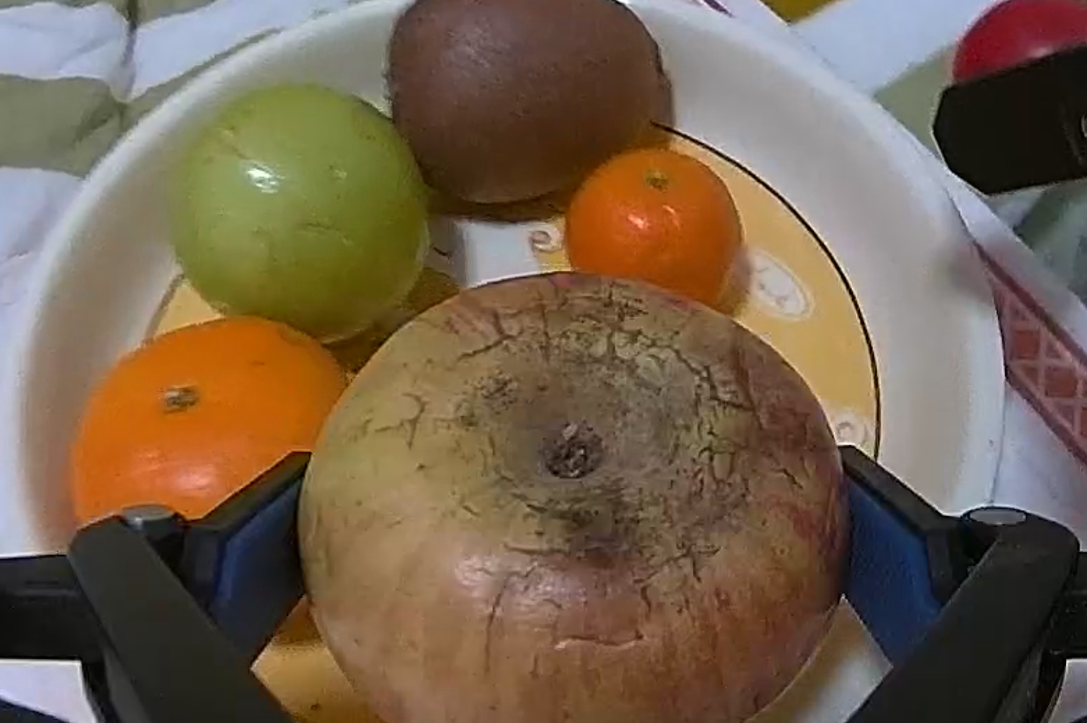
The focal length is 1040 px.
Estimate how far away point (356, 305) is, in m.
0.204
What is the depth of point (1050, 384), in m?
0.212
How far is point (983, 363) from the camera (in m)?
0.184
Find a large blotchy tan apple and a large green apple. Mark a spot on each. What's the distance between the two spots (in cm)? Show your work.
Large blotchy tan apple: pixel (574, 510), depth ~ 11.0 cm
Large green apple: pixel (295, 202), depth ~ 19.7 cm
Gap in the image plane ~ 6.5 cm
Depth gap = 19.7 - 11.0 = 8.7 cm
Total distance = sqrt(gap in the image plane**2 + depth gap**2) = sqrt(6.5**2 + 8.7**2) = 10.9 cm
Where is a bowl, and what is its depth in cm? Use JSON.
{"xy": [860, 271], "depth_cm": 22.5}
